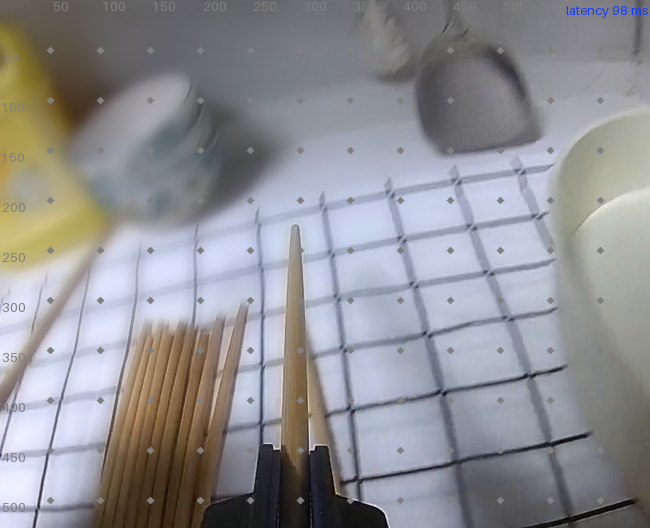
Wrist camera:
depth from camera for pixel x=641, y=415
Somewhere near 0.139 metres.
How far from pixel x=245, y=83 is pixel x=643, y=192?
About 0.335 metres.
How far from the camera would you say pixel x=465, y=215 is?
Roughly 0.328 metres.
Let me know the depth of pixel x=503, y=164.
About 0.341 metres.
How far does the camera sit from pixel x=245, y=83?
Its depth is about 0.432 metres.
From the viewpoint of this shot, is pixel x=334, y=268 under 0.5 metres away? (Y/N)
Y.
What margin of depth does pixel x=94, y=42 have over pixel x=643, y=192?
Around 0.090 metres, I think.
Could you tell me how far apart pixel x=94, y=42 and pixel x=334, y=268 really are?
Straight line: 0.294 metres.
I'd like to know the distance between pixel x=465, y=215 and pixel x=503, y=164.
Just about 0.054 metres.
